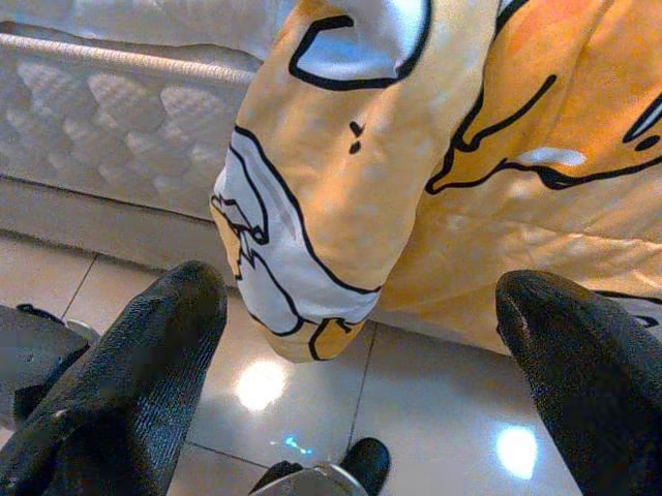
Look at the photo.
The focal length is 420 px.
Question: Distance from camera: which is greater, point (x=359, y=394) or point (x=374, y=228)?
Answer: point (x=359, y=394)

Question: How distant is point (x=352, y=324) from point (x=359, y=394)? (Unit: centimeters) Digits only.
Answer: 37.4

Question: Tell me the distance from the viewpoint to point (x=453, y=253). (Unit: centimeters) Digits only.
Answer: 34.0

Question: Say the depth of point (x=109, y=118). (Unit: centimeters) Digits only.
Answer: 36.8

Question: Is the separation between point (x=352, y=324) and the camera under 10 centimeters? Write 1 for yes and 0 for no.
Answer: 0

Question: How much distance lies between point (x=374, y=228) and point (x=453, y=253), point to point? (Unit: centimeters) Digits only.
Answer: 12.0

